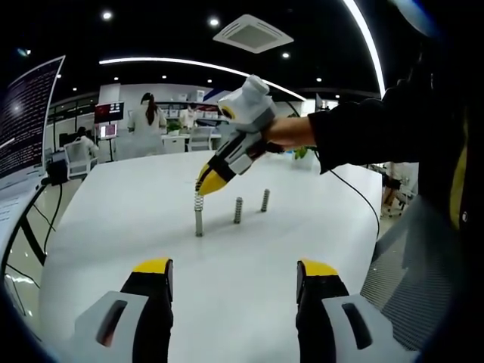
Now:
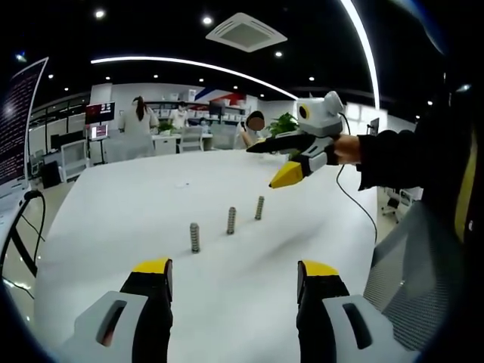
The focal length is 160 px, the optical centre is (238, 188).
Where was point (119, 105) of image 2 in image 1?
[128, 105]
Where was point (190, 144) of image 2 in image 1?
[199, 144]
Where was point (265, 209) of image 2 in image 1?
[271, 202]
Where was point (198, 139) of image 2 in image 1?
[207, 139]
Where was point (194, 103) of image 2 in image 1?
[203, 103]
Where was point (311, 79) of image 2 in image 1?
[319, 79]
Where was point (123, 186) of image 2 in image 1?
[133, 181]
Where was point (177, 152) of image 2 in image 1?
[185, 151]
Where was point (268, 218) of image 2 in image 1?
[274, 210]
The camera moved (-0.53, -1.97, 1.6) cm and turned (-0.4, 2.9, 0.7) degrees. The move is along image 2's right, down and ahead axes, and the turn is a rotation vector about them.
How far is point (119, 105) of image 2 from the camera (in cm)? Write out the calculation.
Same point in image 1: (128, 105)
Lens distortion: too large to triangulate
Estimated depth ≈ 353.5 cm
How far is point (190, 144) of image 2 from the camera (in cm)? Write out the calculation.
Same point in image 1: (199, 144)
Lens distortion: small
Without the rotation = (199, 144) rotated by (0.4, -2.9, -0.7) degrees = (190, 143)
Parallax in y = 143 - 144 = -1 px, too small to triangulate
Estimated depth ≈ 293.9 cm
